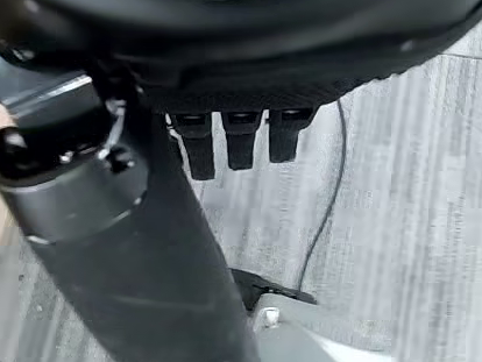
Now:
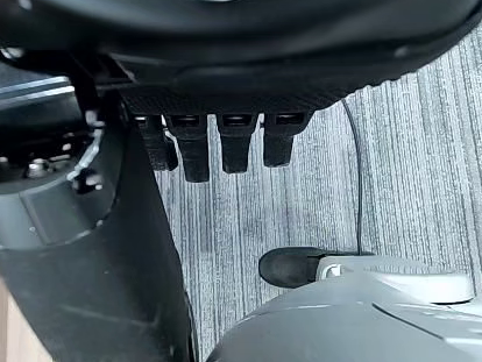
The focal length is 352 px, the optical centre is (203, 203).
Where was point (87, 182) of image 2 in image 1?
moved
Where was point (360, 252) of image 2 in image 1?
[300, 293]
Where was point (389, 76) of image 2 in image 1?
on the gripper
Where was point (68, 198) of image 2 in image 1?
moved
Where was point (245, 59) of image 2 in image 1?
on the gripper
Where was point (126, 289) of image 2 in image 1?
on the gripper
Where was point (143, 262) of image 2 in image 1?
on the gripper
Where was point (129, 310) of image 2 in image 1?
on the gripper
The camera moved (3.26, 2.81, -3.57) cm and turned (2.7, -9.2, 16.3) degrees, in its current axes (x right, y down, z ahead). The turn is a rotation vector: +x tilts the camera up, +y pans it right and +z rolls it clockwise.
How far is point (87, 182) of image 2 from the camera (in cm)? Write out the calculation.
In image 1: it moved, so can't triangulate
Depth ≈ 6.2 cm
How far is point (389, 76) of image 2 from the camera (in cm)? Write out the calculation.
In image 1: it moves with the camera, so can't triangulate
Depth ≈ 6.4 cm
